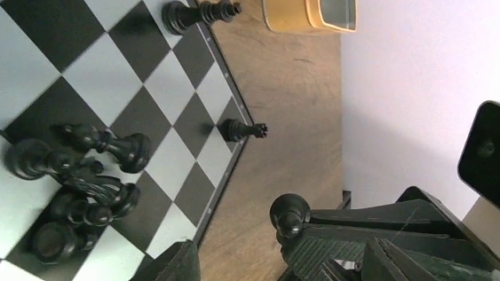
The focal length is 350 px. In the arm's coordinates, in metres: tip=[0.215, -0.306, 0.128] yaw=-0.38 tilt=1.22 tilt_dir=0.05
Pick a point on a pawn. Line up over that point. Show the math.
Pawn: pixel (289, 214)
Spot straight below the gripper: (51, 225)
Offset right in the image: about 0.030 m
Offset up in the image: about 0.006 m
Image right, in the arm's axes = (cos(yaw), sin(yaw)) = (cos(-0.38), sin(-0.38)) = (0.929, -0.371)
Image up, in the arm's axes = (-sin(yaw), cos(yaw)) = (0.371, 0.929)
Move = offset right * image right + offset up * image up = 0.030 * (0.929, -0.371) + 0.006 * (0.371, 0.929) = (0.030, -0.006) m
New position = tip + move = (0.215, -0.306) + (0.030, -0.006) = (0.245, -0.312) m
Distance to move = sqrt(0.030^2 + (-0.006)^2) = 0.031 m
Lined up to begin with (within 0.02 m)? 0.031 >= 0.02, so no
